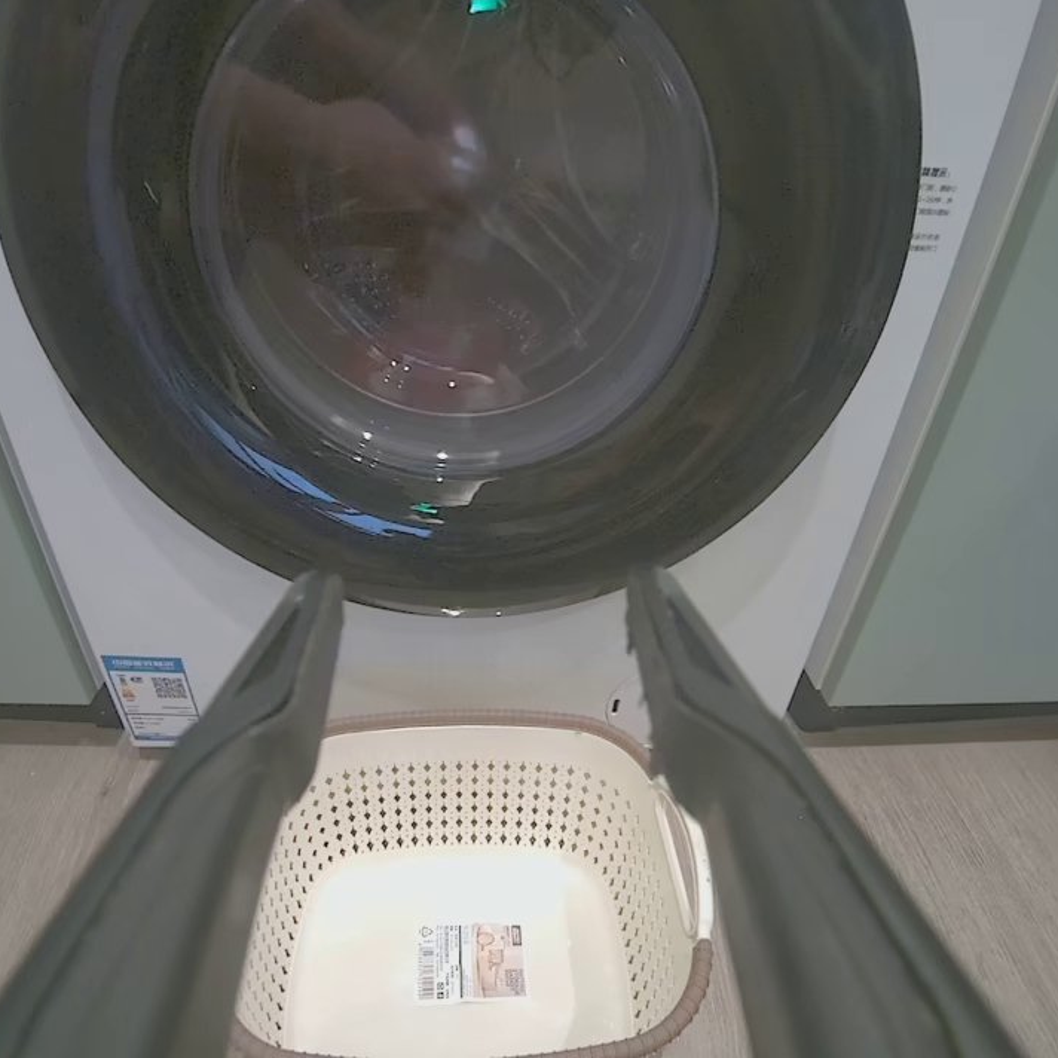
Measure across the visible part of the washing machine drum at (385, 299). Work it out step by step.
Physical span ≈ 47.9 cm
Endpoints: (23, 299), (892, 299)
Span in the image = 892 - 23 = 869 px
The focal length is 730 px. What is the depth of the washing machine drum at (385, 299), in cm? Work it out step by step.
Depth = focal length · physical span / span in the image = 730 · 47.9 / 869 = 40.2 cm
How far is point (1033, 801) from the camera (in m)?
0.677
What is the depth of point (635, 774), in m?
0.533
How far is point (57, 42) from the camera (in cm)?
33.4
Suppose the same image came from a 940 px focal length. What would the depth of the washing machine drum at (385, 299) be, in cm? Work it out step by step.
Depth = focal length · physical span / span in the image = 940 · 47.9 / 869 = 51.8 cm
